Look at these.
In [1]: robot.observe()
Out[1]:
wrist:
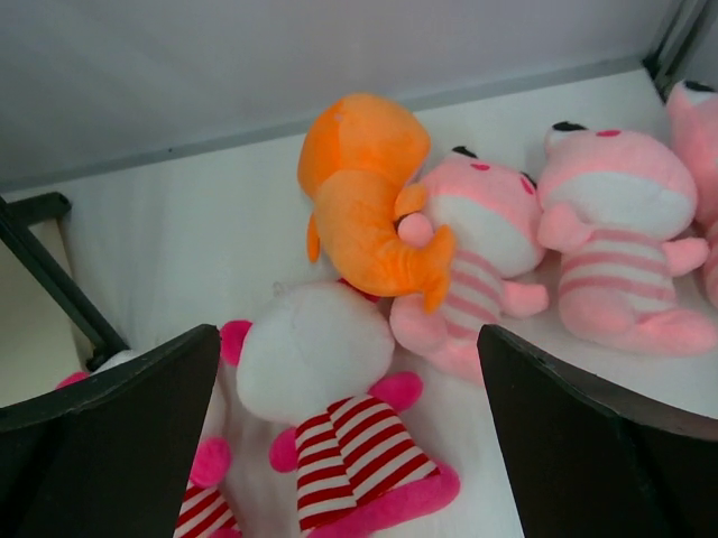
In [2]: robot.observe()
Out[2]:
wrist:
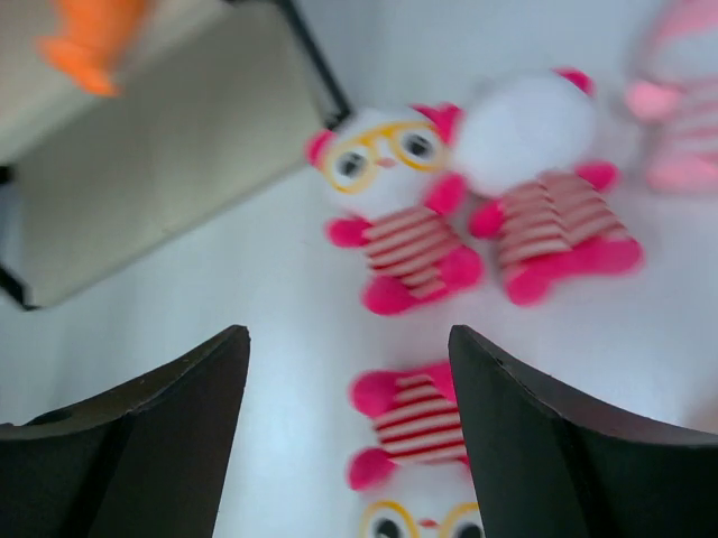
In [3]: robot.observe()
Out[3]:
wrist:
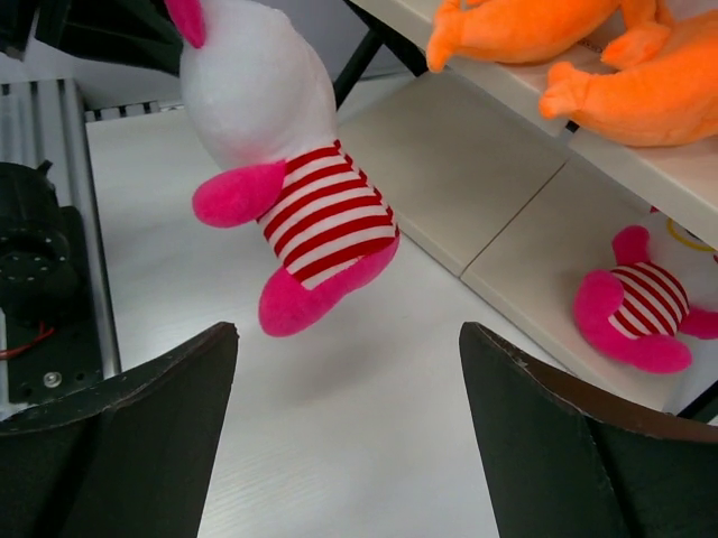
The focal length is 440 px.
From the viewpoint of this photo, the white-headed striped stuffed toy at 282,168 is 9.4 in away.
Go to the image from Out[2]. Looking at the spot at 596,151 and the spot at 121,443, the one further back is the spot at 596,151.
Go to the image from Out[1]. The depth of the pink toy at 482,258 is 12.8 in.
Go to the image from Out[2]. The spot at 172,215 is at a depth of 20.7 in.
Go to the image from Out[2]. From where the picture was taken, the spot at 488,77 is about 17.5 in away.
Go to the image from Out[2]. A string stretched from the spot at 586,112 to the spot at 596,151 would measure 1.4 in.
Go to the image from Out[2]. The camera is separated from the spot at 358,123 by 15.6 in.
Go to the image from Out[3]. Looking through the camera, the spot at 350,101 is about 23.6 in away.
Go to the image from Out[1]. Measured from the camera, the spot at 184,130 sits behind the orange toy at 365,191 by 7.0 in.
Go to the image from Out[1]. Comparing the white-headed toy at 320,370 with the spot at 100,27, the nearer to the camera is the white-headed toy at 320,370.
